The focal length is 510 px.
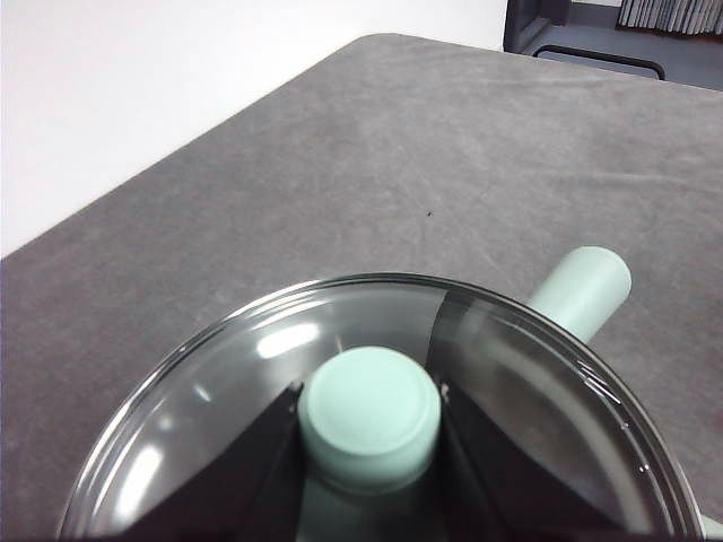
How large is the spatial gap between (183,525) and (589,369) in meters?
0.135

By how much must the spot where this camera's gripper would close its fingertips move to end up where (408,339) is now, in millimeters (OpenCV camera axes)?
(13, -4, 68)

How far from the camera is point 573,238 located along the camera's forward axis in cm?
42.5

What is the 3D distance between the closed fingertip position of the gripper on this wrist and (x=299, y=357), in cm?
6.9

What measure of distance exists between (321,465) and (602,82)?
0.655m

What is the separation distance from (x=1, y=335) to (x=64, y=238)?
10.8cm

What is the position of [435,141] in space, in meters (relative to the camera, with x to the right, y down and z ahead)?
(0.069, -0.138, 0.545)

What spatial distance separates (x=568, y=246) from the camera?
0.418m

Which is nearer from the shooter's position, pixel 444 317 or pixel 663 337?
pixel 444 317

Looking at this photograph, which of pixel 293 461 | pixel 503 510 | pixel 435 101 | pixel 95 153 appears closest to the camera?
pixel 503 510

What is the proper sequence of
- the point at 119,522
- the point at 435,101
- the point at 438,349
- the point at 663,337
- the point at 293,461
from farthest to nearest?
the point at 435,101
the point at 663,337
the point at 438,349
the point at 119,522
the point at 293,461

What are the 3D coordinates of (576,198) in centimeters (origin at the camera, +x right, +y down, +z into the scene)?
(18.6, -6.6, 46.5)

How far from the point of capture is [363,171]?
511 millimetres

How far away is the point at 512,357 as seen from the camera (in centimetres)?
18.0

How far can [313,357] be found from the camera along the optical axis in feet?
0.616

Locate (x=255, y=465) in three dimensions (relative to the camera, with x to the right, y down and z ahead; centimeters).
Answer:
(-1.8, 3.1, 8.3)

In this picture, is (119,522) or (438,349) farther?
(438,349)

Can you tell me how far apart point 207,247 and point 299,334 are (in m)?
0.275

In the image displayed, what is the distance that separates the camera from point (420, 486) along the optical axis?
0.347ft

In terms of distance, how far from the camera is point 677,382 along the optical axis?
0.325m

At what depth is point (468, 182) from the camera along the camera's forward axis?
491mm

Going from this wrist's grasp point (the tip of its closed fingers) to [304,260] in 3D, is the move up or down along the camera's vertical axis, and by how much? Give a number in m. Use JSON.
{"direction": "up", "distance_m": 0.039}

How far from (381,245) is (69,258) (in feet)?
0.858

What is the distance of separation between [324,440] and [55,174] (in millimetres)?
458

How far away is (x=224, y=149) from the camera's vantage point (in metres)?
0.549

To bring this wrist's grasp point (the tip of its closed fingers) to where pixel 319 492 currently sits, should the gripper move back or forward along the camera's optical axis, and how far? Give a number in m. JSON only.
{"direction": "back", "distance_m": 0.018}

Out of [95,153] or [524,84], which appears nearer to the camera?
[95,153]
